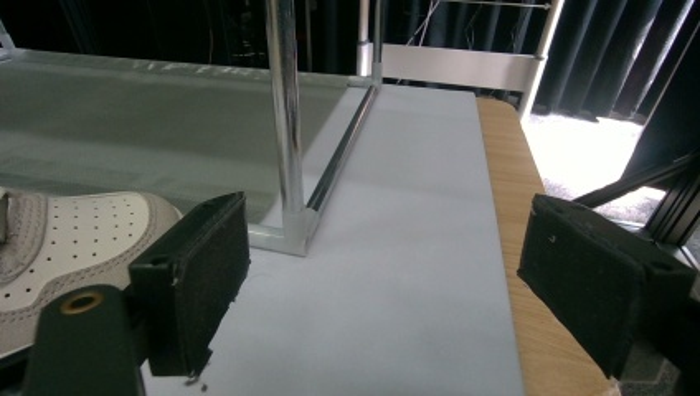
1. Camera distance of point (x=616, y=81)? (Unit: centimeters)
Point (x=616, y=81) sits about 180.4 centimeters away.
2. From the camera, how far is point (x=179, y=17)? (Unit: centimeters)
Looks like 158.2 centimeters.
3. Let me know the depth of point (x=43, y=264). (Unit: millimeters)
121 millimeters from the camera.
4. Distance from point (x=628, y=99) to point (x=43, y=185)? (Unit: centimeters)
I'd say 242.1 centimeters.
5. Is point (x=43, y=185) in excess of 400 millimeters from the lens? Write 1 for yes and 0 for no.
0
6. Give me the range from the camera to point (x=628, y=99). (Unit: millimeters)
About 1894 millimeters from the camera.
